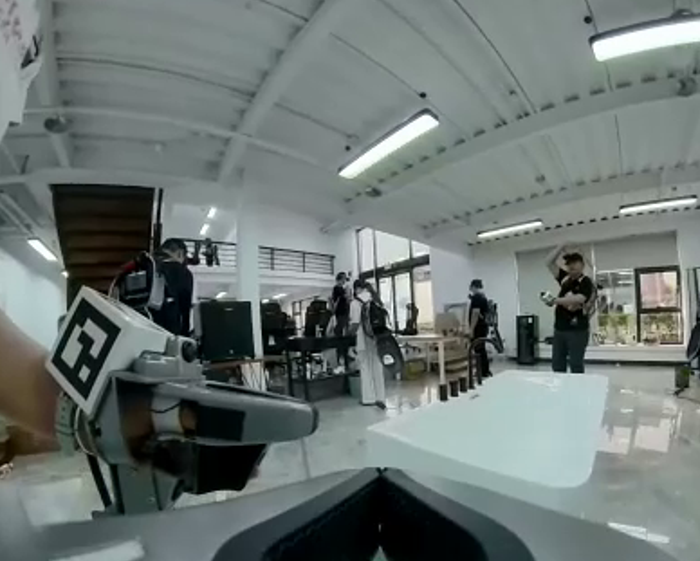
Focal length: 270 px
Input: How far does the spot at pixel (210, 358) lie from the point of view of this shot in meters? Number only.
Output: 1.8
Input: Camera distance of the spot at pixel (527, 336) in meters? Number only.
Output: 4.6
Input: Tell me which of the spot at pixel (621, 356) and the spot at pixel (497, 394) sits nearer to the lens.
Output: spot at pixel (497, 394)
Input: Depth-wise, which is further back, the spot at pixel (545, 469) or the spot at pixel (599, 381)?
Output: spot at pixel (599, 381)
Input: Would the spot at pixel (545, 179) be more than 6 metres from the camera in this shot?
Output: no
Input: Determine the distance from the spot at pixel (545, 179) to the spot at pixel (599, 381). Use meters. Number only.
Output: 3.0
